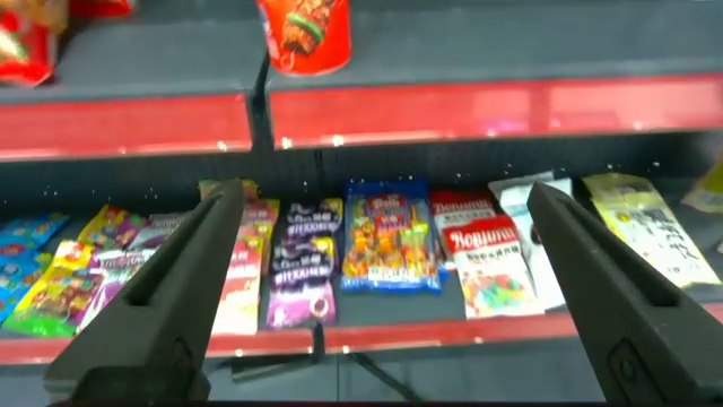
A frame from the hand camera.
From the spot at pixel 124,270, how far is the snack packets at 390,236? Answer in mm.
443 mm
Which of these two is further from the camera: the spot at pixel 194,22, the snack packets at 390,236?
The snack packets at 390,236
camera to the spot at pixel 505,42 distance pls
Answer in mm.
300 mm
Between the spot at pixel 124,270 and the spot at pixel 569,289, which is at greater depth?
The spot at pixel 124,270
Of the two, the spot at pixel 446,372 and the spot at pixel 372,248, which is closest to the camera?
The spot at pixel 372,248
